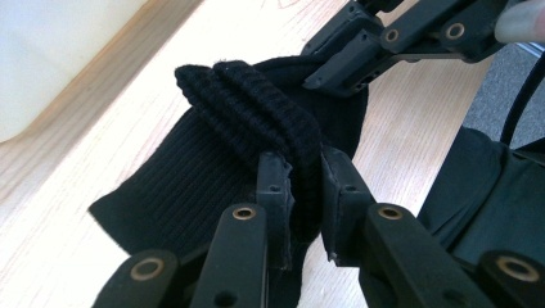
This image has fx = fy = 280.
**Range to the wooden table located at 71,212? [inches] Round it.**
5 inches

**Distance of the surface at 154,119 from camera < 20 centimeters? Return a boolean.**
True

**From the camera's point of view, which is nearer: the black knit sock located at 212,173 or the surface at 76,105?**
The black knit sock located at 212,173

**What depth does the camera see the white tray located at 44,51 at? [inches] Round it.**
5 inches

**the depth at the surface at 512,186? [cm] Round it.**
24 centimeters

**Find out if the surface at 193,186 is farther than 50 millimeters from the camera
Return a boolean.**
True

